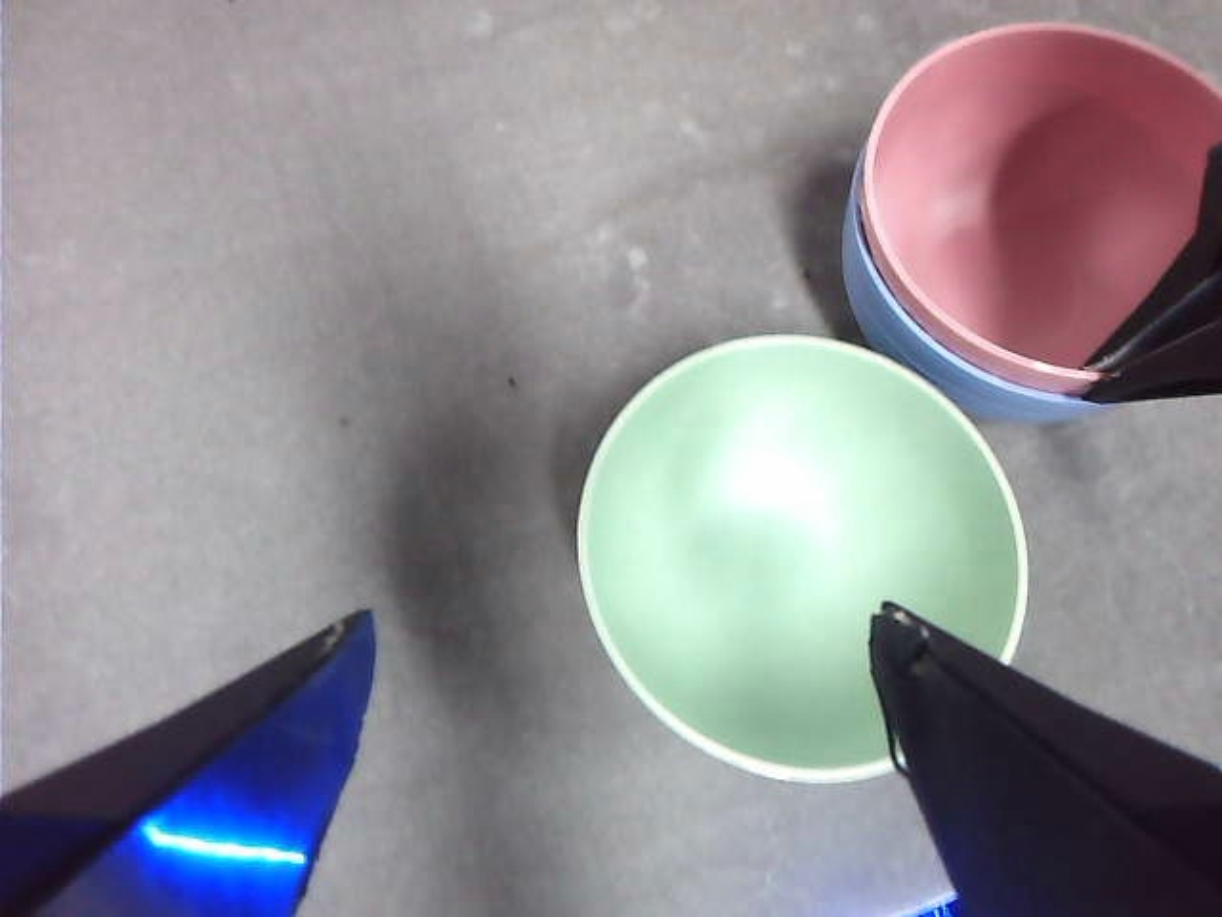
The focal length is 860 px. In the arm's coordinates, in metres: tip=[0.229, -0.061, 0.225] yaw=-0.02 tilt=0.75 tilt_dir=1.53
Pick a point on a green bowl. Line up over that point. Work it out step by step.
Green bowl: pixel (787, 486)
Spot straight below the gripper: (619, 750)
Offset right in the picture ≈ 0.071 m
Offset up in the picture ≈ 0.105 m
Picture right, in the arm's axes = (cos(yaw), sin(yaw)) = (cos(-0.02), sin(-0.02)) = (1.000, -0.020)
Picture up, in the arm's axes = (-sin(yaw), cos(yaw)) = (0.020, 1.000)
Move = offset right × picture right + offset up × picture up = 0.071 × (1.000, -0.020) + 0.105 × (0.020, 1.000) = (0.073, 0.104) m
Target = tip + move = (0.229, -0.061) + (0.073, 0.104) = (0.302, 0.043) m
Distance to move = √(0.073² + 0.104²) = 0.127 m
Lined up already (within 0.02 m)? 0.127 ≥ 0.02, so no
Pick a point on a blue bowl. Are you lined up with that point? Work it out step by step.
Blue bowl: pixel (892, 333)
Spot straight below the gripper: (619, 750)
Offset right in the picture ≈ 0.102 m
Offset up in the picture ≈ 0.142 m
Picture right, in the arm's axes = (cos(yaw), sin(yaw)) = (cos(-0.02), sin(-0.02)) = (1.000, -0.020)
Picture up, in the arm's axes = (-sin(yaw), cos(yaw)) = (0.020, 1.000)
Move = offset right × picture right + offset up × picture up = 0.102 × (1.000, -0.020) + 0.142 × (0.020, 1.000) = (0.105, 0.140) m
Target = tip + move = (0.229, -0.061) + (0.105, 0.140) = (0.334, 0.079) m
Distance to move = √(0.105² + 0.140²) = 0.175 m
Lined up (within 0.02 m)? 0.175 ≥ 0.02, so no
